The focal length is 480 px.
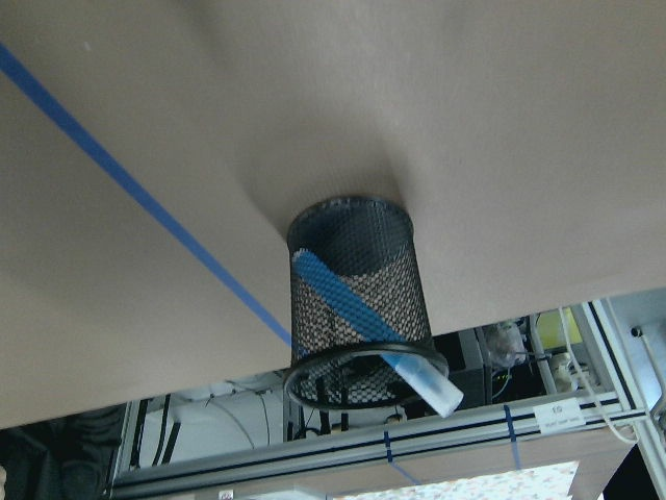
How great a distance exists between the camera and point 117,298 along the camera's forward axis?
33.7 cm

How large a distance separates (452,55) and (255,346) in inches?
10.93

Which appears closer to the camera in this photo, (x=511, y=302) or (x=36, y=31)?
(x=36, y=31)

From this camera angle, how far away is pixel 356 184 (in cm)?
27.6

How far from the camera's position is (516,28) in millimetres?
214

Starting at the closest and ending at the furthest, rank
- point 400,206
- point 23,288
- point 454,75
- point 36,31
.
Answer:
point 36,31 → point 454,75 → point 400,206 → point 23,288

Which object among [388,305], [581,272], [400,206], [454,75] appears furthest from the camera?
[581,272]

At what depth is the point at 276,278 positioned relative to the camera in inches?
13.21

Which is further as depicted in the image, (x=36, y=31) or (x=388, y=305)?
(x=388, y=305)

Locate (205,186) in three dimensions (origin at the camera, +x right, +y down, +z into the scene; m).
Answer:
(-0.071, -0.034, 0.266)

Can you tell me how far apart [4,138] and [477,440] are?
0.74 meters

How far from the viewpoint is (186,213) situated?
28.0 cm

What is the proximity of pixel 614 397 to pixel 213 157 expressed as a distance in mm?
745

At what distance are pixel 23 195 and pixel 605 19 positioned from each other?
0.30 meters

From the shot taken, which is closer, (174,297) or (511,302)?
(174,297)

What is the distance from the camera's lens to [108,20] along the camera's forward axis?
0.20m

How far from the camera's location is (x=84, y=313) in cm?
34.6

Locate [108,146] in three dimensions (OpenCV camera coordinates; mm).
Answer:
(-113, -51, 241)

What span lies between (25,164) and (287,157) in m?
0.13

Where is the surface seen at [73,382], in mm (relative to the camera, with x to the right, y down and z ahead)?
(-230, 119, 425)

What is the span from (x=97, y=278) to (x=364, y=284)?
0.602 ft

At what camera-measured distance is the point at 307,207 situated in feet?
0.94

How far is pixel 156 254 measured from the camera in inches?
12.01
